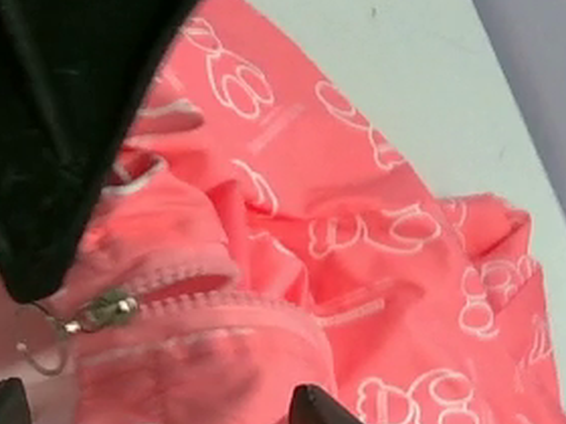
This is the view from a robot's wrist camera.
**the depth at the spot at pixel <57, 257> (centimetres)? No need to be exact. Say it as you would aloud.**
Eighteen centimetres

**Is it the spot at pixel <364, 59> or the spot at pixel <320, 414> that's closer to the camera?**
The spot at pixel <320, 414>

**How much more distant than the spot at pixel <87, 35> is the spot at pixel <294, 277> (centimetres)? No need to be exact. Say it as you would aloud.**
Eighteen centimetres

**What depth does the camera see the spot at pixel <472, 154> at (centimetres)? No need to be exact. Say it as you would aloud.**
Sixty-eight centimetres

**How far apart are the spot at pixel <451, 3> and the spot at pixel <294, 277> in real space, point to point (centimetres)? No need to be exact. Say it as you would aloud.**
Forty-seven centimetres

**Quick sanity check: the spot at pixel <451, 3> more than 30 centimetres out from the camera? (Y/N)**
Y

